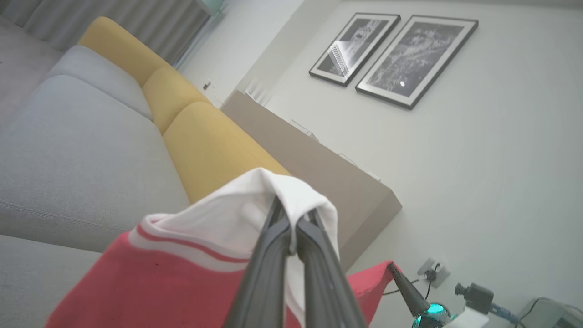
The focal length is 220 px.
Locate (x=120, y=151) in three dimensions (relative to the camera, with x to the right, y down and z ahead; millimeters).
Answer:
(-606, -79, 770)

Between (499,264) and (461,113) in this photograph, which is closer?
(499,264)

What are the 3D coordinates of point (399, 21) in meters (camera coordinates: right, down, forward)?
(0.749, -1.065, 1.509)

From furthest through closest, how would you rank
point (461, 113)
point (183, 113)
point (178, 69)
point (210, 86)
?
1. point (178, 69)
2. point (210, 86)
3. point (183, 113)
4. point (461, 113)

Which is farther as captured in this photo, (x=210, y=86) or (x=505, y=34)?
(x=210, y=86)

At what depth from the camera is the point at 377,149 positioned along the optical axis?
1.241 m

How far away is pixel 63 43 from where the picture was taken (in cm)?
237.1

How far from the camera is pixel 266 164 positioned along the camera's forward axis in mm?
877

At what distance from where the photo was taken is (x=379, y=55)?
4.852ft

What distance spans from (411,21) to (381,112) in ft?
2.275

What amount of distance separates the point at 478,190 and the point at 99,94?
72.78 inches

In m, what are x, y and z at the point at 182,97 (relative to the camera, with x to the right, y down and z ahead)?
(-0.765, -0.536, 1.545)

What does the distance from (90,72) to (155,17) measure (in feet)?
6.632

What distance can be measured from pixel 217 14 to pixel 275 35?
5.614 feet

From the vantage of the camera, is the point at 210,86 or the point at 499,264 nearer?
the point at 499,264

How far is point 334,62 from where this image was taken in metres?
1.682

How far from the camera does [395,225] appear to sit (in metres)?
1.040

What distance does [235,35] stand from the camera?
2.305 m

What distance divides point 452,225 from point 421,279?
0.261 m

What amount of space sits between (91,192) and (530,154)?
4.961 feet

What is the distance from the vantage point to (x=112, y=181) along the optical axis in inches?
24.06

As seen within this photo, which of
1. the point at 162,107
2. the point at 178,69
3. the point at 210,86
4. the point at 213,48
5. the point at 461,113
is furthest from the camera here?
the point at 178,69

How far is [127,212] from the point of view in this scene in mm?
573
